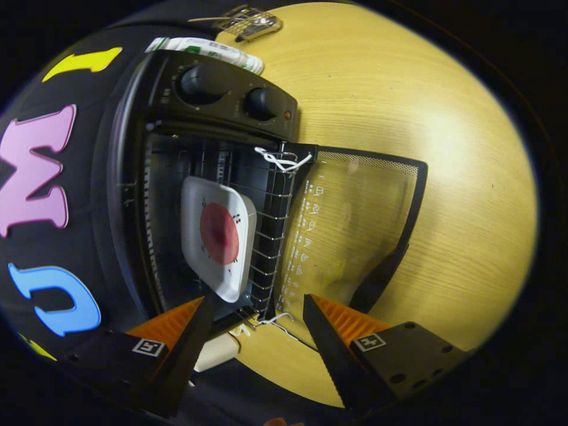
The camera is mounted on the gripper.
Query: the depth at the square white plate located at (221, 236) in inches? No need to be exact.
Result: 8 inches
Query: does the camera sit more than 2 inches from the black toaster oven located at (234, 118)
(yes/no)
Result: yes
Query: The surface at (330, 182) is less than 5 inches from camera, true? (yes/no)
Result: no
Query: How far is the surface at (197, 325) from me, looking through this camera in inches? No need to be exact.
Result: 4 inches
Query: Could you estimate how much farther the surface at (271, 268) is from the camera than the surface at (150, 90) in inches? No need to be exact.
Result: 6 inches
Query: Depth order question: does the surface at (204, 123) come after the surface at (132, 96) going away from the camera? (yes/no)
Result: yes
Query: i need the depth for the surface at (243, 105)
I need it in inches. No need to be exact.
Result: 6 inches
